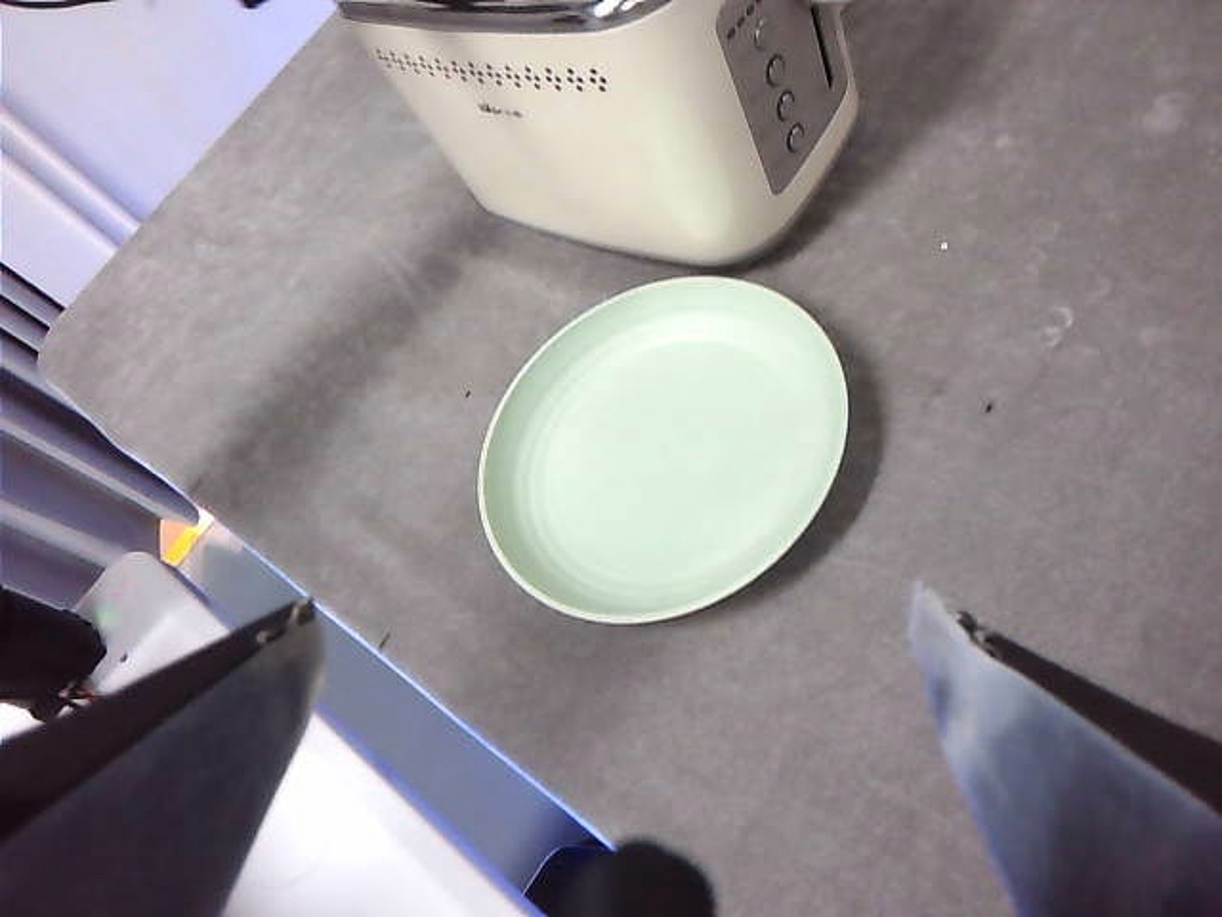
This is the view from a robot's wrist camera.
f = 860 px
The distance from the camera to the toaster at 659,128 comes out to 403 millimetres.
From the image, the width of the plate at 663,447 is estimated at 199 millimetres.
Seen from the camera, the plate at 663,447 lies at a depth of 456 millimetres.
